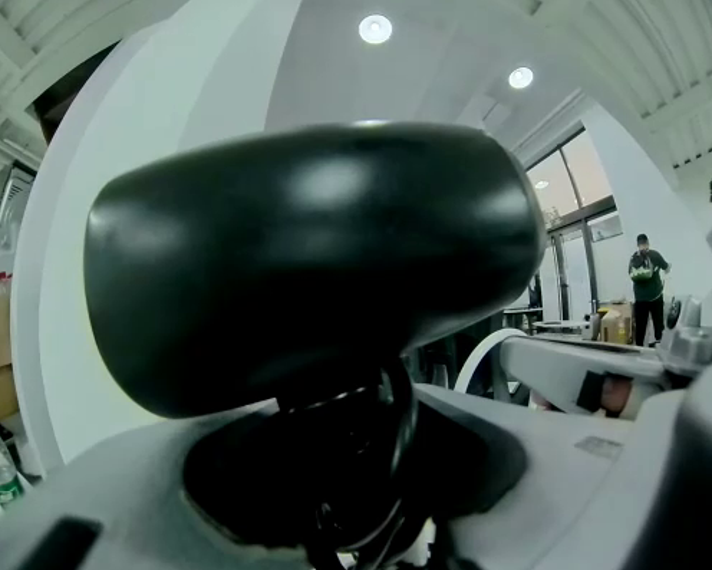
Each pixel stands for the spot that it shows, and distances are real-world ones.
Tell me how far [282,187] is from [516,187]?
8.5 centimetres

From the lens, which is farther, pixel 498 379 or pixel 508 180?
pixel 498 379

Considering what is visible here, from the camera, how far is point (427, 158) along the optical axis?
62 mm

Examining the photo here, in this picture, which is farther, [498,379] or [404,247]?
[498,379]

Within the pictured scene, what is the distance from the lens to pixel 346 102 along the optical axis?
3.972m

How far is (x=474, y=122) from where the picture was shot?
413.1 cm

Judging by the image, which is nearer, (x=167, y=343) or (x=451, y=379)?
(x=167, y=343)

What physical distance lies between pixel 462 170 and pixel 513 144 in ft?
23.562

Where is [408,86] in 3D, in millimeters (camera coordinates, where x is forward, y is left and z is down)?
(3630, -1175, -4241)

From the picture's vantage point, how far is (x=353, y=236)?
57 mm

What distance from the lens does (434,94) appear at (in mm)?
3727

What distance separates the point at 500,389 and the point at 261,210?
3.016 ft

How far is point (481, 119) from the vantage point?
401.5 centimetres

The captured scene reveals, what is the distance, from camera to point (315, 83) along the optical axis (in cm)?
345.0

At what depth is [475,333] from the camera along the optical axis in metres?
0.761

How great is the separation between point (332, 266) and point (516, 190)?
77 millimetres

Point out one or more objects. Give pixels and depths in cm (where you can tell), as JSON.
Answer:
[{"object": "coiled cord", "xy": [369, 564]}, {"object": "barrel", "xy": [310, 264], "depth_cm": 5.5}]

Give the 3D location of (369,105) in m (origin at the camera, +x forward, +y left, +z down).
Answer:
(4.093, -0.354, -4.078)
